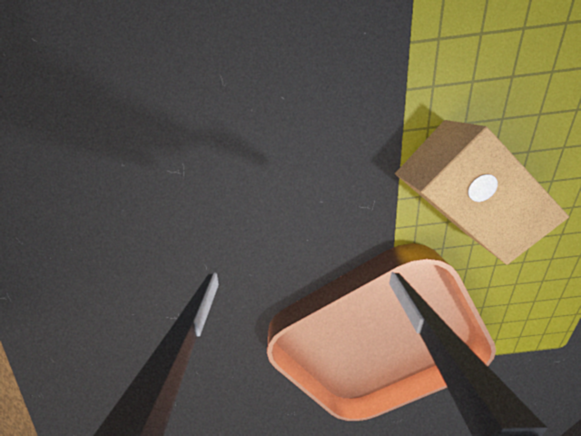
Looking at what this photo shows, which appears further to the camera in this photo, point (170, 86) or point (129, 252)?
point (129, 252)

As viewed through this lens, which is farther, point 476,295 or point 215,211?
point 476,295

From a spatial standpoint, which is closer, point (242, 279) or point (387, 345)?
point (242, 279)

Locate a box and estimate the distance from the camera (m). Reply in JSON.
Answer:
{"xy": [494, 215], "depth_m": 0.216}

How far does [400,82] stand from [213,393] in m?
0.475

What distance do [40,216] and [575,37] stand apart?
50.6 centimetres

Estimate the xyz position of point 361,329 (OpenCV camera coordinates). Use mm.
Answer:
(95, 148, 341)

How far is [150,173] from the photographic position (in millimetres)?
242

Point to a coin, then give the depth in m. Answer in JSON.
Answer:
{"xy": [482, 187], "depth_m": 0.202}

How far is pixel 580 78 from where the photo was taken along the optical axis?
221 millimetres

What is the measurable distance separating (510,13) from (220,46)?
228mm

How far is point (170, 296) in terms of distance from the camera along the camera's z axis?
30.7cm

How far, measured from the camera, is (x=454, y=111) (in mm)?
228

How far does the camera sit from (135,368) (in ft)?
1.185

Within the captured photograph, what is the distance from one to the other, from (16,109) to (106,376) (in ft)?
1.161

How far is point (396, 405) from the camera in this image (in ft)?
1.225

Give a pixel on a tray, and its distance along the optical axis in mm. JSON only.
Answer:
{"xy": [372, 334], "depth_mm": 346}

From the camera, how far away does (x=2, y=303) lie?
0.302m

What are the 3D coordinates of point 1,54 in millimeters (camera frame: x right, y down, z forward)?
(-223, -126, 197)

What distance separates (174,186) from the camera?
0.248 meters
